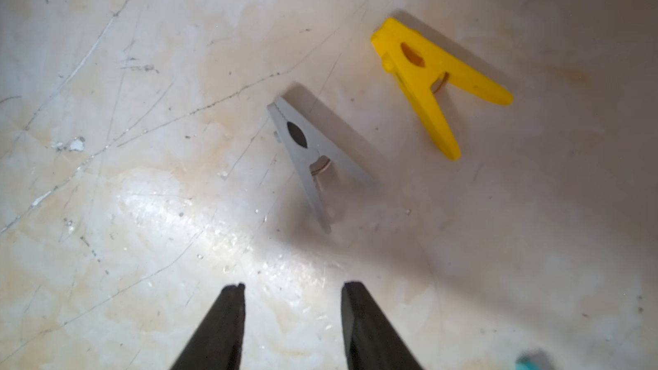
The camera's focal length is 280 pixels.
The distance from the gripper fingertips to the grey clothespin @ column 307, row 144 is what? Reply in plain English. 2.3 inches from the fingertips.
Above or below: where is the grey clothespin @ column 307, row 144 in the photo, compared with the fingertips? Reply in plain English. The grey clothespin @ column 307, row 144 appears above the fingertips in the photo.
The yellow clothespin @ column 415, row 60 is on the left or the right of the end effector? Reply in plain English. The answer is right.
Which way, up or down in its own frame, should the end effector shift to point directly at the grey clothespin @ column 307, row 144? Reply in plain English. The gripper should go up.
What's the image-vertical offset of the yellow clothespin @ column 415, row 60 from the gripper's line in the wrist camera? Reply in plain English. Should be 2.7 inches up.
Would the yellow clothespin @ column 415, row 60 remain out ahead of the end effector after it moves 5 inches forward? No.
